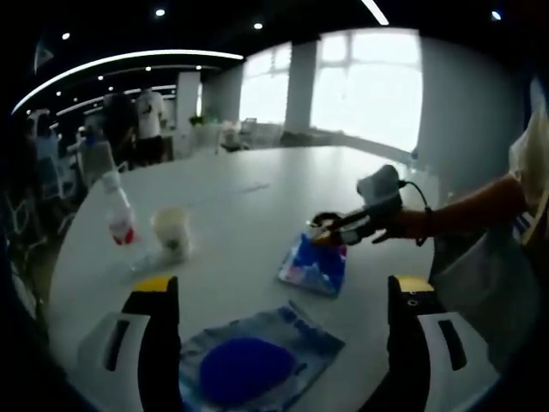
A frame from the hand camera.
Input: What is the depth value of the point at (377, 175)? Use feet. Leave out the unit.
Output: 0.8
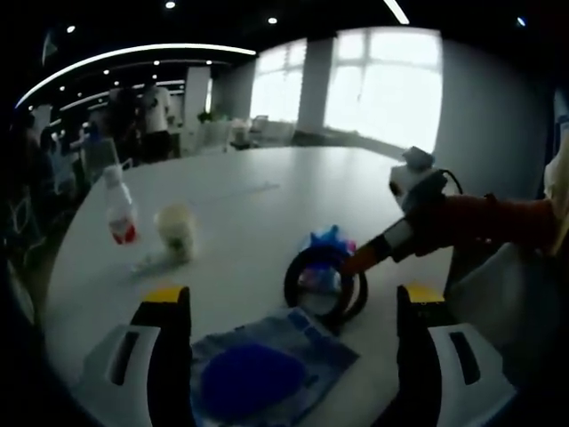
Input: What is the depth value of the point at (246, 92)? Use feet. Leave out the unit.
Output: 13.3
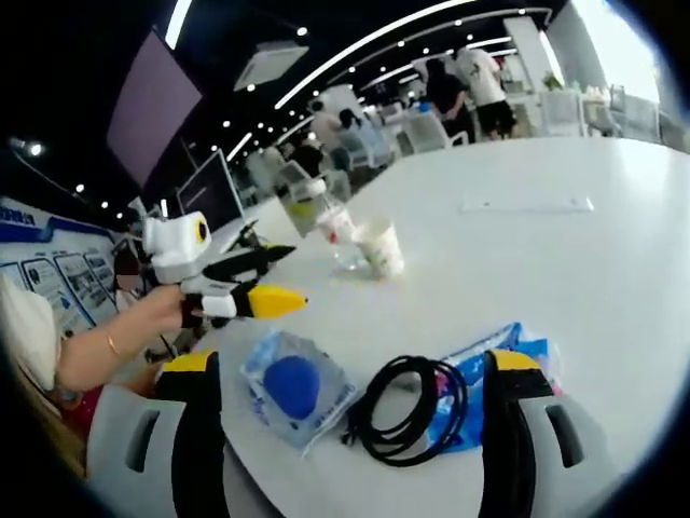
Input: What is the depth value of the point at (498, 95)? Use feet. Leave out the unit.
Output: 4.9
